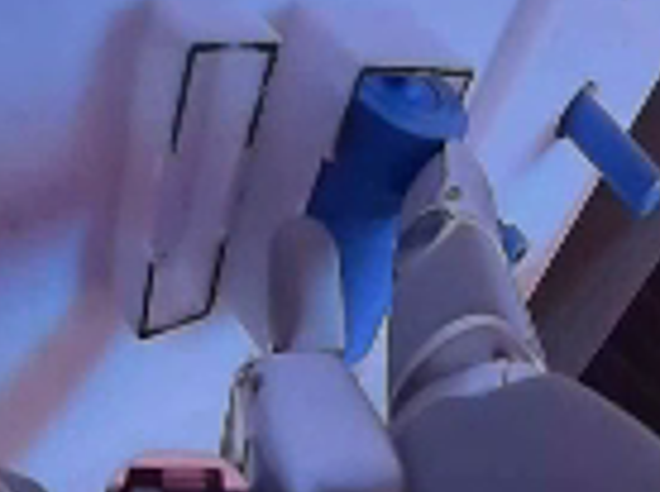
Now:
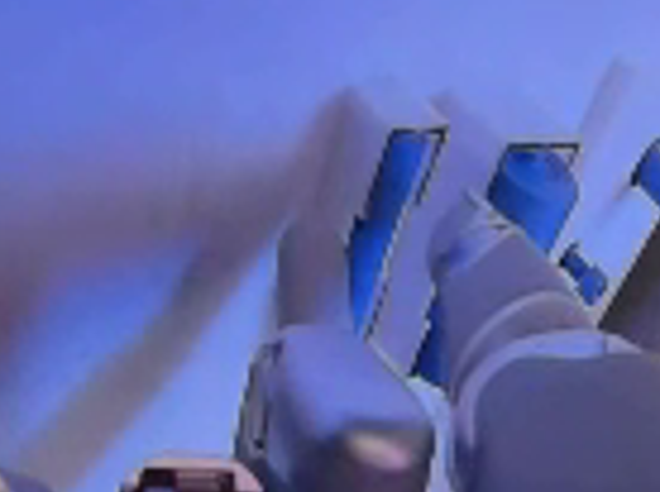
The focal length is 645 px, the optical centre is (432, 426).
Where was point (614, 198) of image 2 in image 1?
[537, 147]
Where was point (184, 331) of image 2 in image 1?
out of view
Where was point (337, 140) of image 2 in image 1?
[151, 55]
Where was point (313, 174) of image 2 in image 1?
[124, 98]
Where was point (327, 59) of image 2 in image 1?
out of view
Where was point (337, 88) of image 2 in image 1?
out of view
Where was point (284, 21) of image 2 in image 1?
out of view
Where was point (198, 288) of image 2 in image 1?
out of view
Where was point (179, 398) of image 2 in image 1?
out of view
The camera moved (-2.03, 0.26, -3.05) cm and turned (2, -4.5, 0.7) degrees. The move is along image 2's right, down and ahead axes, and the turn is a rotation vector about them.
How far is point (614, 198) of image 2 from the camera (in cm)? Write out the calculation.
In image 1: (537, 147)
Lens distortion: too large to triangulate
Depth ~ 26.3 cm
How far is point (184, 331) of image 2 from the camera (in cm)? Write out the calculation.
In image 1: out of view, so can't triangulate
Depth ~ 13.6 cm
